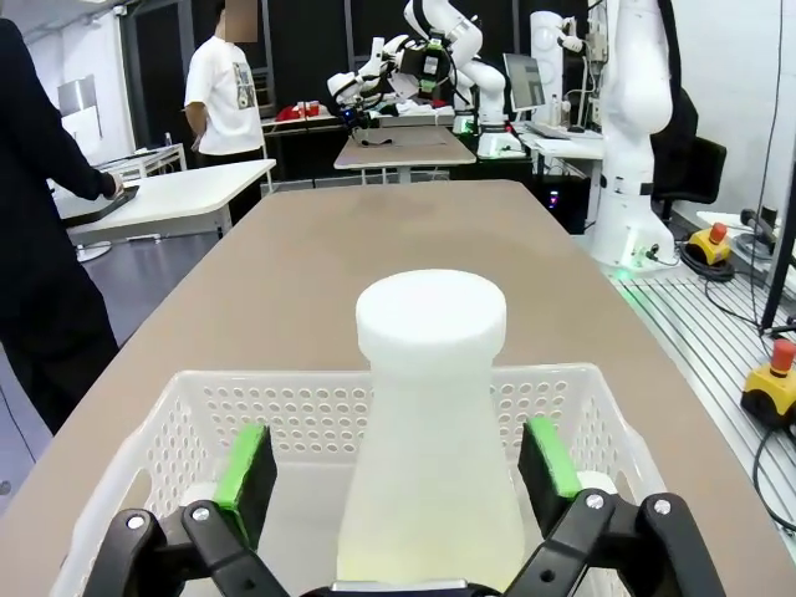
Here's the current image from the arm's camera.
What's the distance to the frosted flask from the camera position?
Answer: 6.1 inches
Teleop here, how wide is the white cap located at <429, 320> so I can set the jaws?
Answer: 1.9 inches
